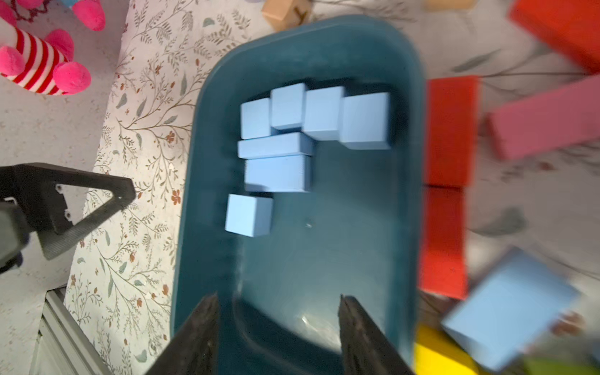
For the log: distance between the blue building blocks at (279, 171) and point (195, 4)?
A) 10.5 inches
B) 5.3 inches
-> A
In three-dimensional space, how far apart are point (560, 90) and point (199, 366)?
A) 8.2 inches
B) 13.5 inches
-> A
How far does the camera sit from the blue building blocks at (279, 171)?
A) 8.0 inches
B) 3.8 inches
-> A
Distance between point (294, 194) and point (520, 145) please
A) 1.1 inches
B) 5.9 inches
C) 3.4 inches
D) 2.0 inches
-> B
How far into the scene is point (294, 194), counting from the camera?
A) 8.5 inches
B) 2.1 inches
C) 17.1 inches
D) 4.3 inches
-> A
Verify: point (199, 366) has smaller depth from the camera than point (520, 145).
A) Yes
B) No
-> A
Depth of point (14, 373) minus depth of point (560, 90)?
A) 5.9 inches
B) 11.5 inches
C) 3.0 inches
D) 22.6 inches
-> B
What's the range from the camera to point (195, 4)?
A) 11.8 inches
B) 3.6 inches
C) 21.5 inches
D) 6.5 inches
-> A
